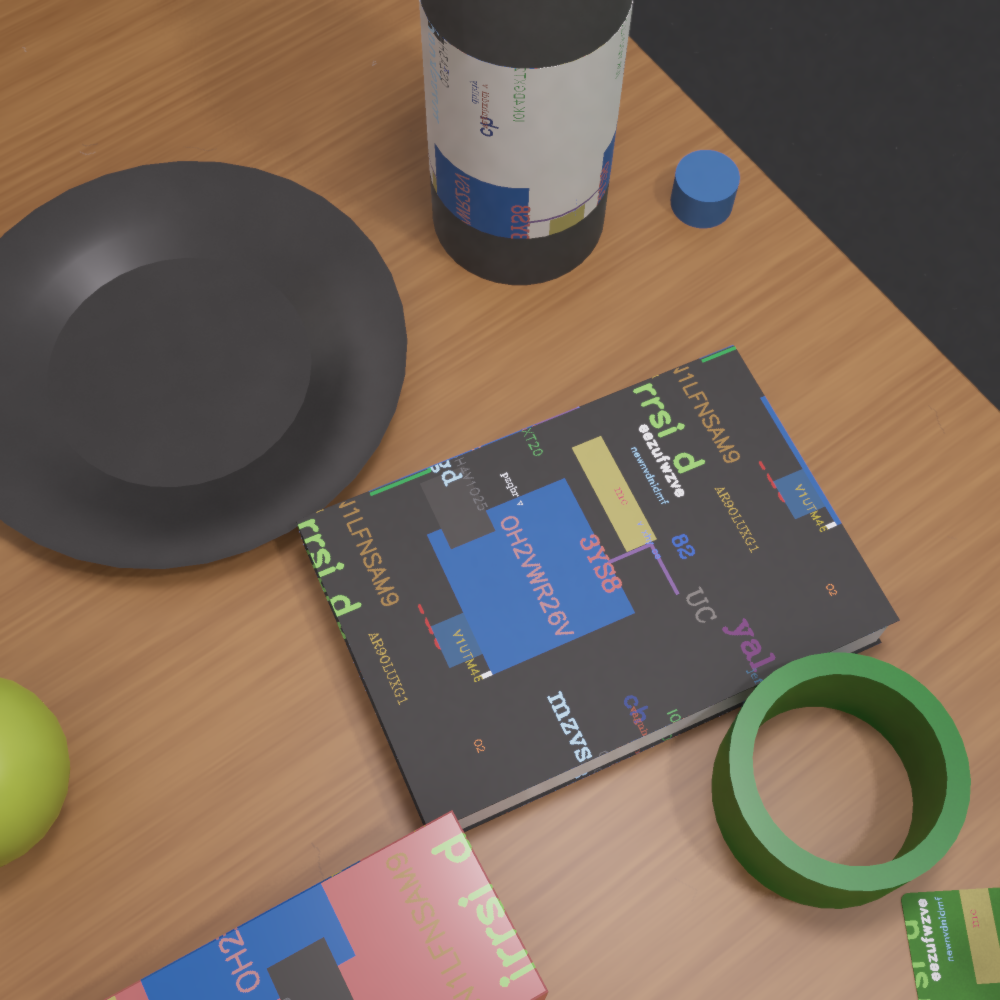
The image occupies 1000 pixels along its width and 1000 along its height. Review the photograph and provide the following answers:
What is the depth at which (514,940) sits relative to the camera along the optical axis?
49.3 cm

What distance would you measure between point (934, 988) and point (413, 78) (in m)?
0.512

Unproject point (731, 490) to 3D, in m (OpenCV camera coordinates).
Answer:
(0.102, -0.004, 0.608)

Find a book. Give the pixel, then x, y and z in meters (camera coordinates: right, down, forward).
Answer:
[588, 587], at (0.038, 0.037, 0.589)

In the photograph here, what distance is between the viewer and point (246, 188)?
2.260 ft

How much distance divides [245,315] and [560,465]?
0.180 meters

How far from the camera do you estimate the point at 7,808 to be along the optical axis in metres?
0.520

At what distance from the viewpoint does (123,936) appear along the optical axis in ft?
1.830

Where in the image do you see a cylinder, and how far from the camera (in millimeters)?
(704, 188), 685 millimeters

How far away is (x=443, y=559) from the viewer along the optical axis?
593 mm

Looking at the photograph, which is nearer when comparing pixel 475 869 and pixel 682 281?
pixel 475 869

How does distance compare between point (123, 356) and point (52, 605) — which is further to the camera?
point (123, 356)

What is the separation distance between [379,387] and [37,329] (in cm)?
17.1

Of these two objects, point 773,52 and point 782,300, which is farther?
point 773,52

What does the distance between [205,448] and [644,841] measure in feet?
0.877

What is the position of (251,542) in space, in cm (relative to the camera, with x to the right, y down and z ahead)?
(-10.9, 1.9, 60.7)

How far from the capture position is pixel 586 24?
0.533 meters

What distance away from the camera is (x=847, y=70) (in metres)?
1.906

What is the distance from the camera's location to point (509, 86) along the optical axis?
1.824 feet
